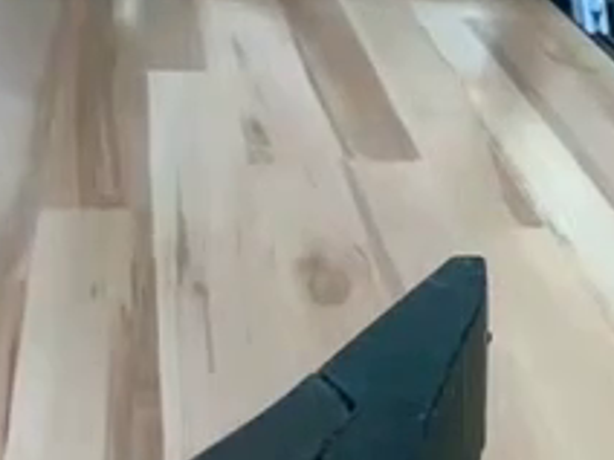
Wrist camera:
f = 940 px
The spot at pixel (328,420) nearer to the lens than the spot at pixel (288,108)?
Yes
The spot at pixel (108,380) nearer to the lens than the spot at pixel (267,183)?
Yes
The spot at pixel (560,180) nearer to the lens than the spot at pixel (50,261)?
No
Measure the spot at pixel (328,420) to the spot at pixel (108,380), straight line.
About 11.1 in
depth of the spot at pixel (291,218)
About 17.1 in
